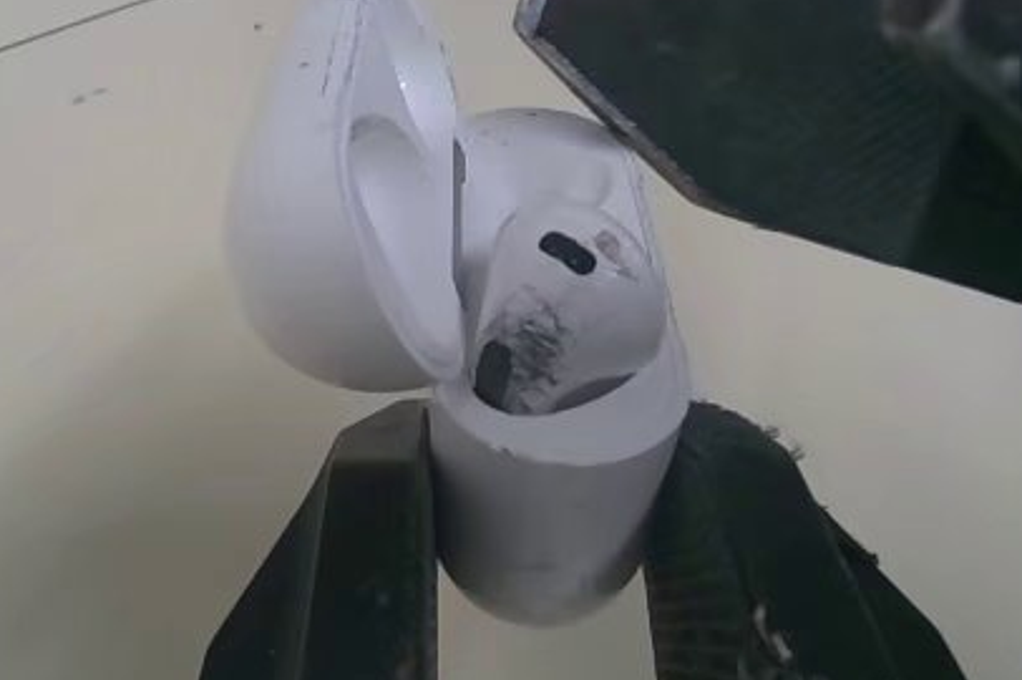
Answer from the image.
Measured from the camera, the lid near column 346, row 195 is 6.5 cm away.
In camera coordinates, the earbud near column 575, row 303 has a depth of 7.4 cm.
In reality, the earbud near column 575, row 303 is 1.4 cm wide.
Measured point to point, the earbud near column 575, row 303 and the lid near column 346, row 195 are 1.9 cm apart.
